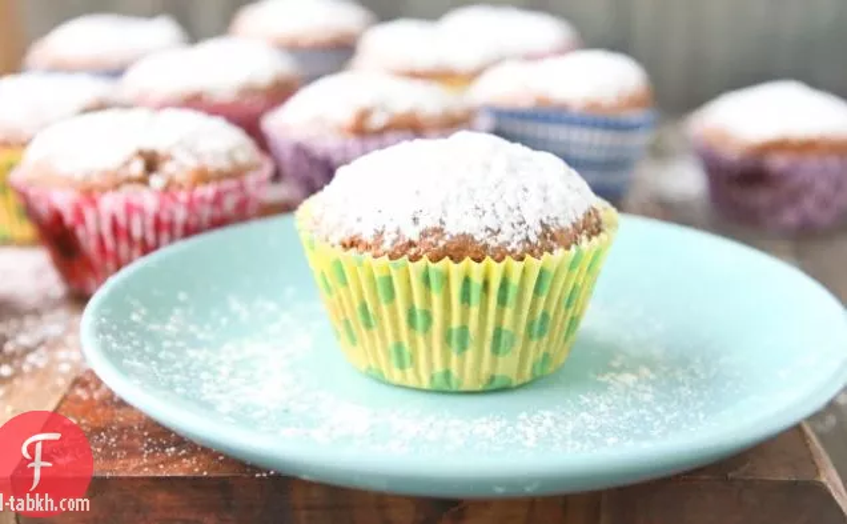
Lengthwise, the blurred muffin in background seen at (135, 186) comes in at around 6.7 centimeters.
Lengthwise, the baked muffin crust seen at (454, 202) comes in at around 6.7 centimeters.
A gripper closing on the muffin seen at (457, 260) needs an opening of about 6.7 centimeters.
